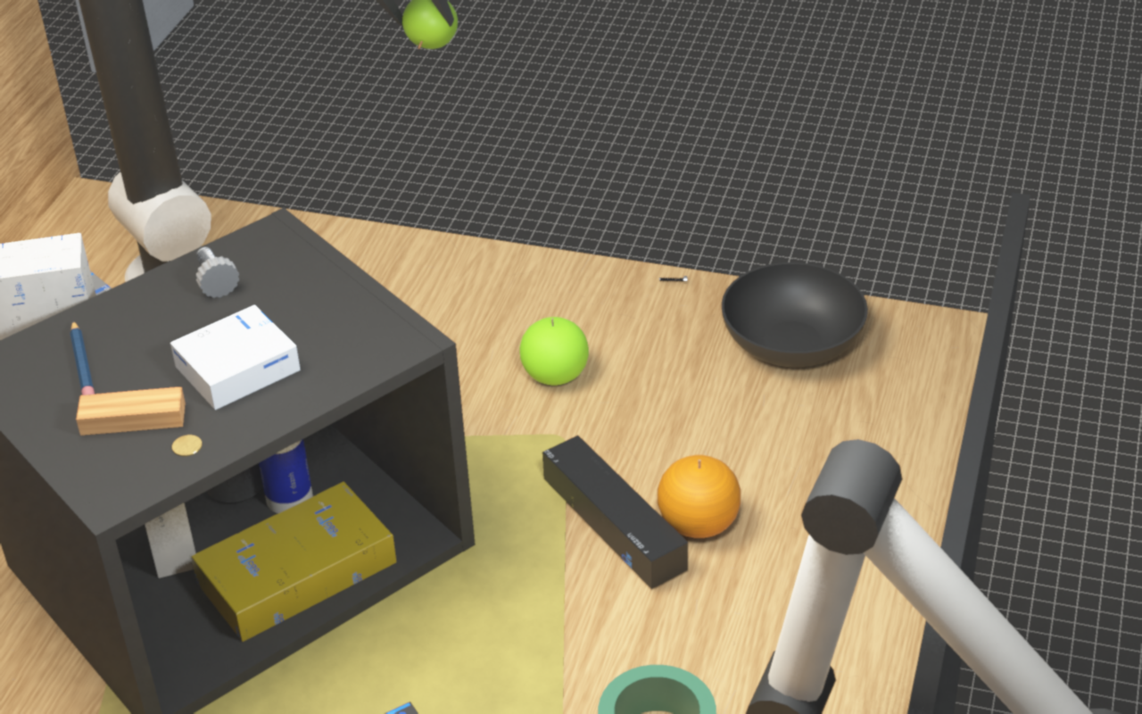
Find the depth of the block near column 130, row 410. Write numbers in words.
Answer: One hundred sixty-four centimetres
What is the Euclidean distance between the box near column 293, row 560 and the pencil near column 81, row 361? Write numbers in words.
Answer: Twenty-eight centimetres
how about the pencil near column 81, row 361, is it farther than 300 centimetres from the camera
Answer: No
Work out whether the spot at pixel column 1075, row 671 or the spot at pixel column 929, row 493 is the more distant one.
Answer: The spot at pixel column 1075, row 671
